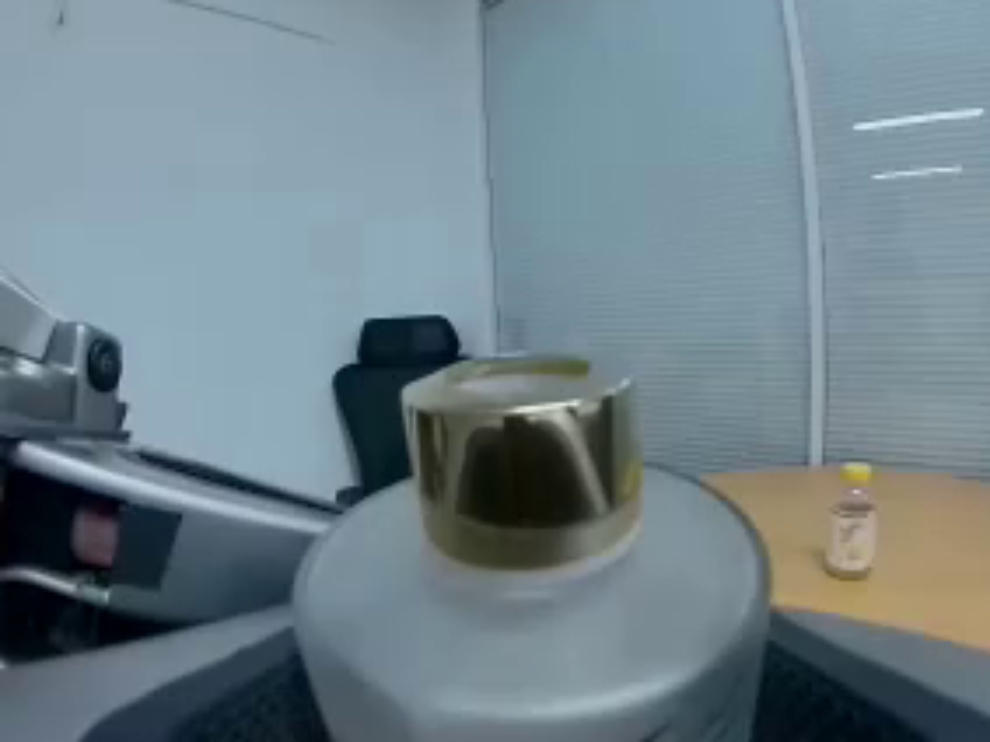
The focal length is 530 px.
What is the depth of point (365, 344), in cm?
171.7
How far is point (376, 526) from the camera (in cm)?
7.6
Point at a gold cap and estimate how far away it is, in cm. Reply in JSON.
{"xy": [526, 446], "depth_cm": 6.0}
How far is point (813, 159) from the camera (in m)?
1.220
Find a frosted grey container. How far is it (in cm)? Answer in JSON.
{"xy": [536, 628], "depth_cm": 5.9}
